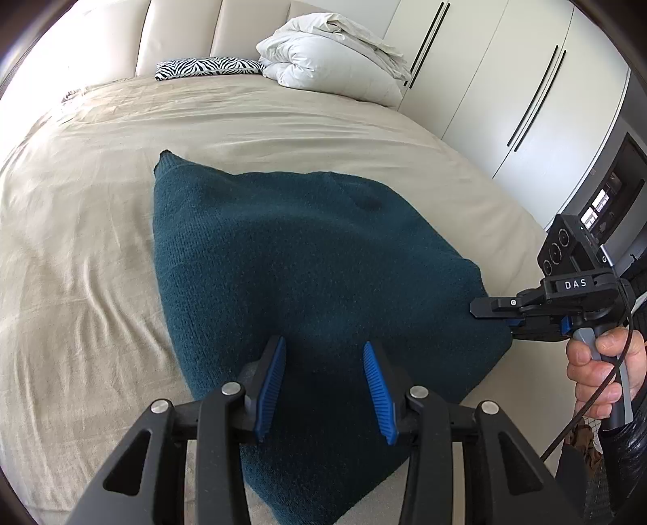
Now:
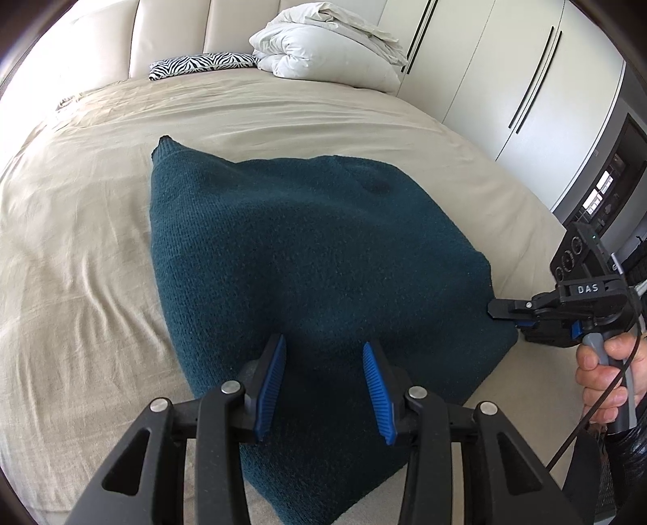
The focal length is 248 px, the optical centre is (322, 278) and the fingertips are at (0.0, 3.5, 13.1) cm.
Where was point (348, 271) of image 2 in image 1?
[342, 281]
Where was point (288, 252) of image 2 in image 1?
[286, 262]
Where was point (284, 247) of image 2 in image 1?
[282, 257]
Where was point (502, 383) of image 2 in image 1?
[494, 388]
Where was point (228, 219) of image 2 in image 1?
[228, 230]
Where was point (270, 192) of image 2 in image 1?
[268, 206]
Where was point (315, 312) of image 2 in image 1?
[312, 318]
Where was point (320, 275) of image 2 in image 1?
[316, 283]
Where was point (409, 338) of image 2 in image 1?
[403, 343]
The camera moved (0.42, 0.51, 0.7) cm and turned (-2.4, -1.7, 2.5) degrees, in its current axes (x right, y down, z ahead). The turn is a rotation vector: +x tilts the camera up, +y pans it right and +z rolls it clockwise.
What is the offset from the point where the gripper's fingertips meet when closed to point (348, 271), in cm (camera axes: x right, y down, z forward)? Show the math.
Match in image 1: (342, 281)
Lens distortion: small
Corrected for the turn = (342, 281) rotated by (2.4, 1.7, -2.5) degrees = (349, 270)
Disparity in x = 349 − 348 = 1 px, too small to triangulate
Depth ≈ 14.1 cm
Right of the camera = (x − centre x) × depth ÷ focal length = (348 − 322) × 14.1 ÷ 248 = 1.5 cm
Down from the camera = (y − centre y) × depth ÷ focal length = (271 − 278) × 14.1 ÷ 248 = -0.4 cm
From the fingertips = (right, down, depth) − fingertips = (1.5, -0.4, 14.1) − (0.0, 3.5, 13.1) = (1.5, -3.9, 1.0) cm
Between the fingers? no
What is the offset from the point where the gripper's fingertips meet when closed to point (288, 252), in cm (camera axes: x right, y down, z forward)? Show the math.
Match in image 1: (286, 262)
Lens distortion: small
Corrected for the turn = (286, 262) rotated by (2.4, 1.7, -2.5) degrees = (292, 253)
Disparity in x = 292 − 288 = 4 px, too small to triangulate
Depth ≈ 13.4 cm
Right of the camera = (x − centre x) × depth ÷ focal length = (288 − 322) × 13.4 ÷ 248 = -1.8 cm
Down from the camera = (y − centre y) × depth ÷ focal length = (252 − 278) × 13.4 ÷ 248 = -1.4 cm
From the fingertips = (right, down, depth) − fingertips = (-1.8, -1.4, 13.4) − (0.0, 3.5, 13.1) = (-1.8, -4.9, 0.3) cm
Between the fingers? no
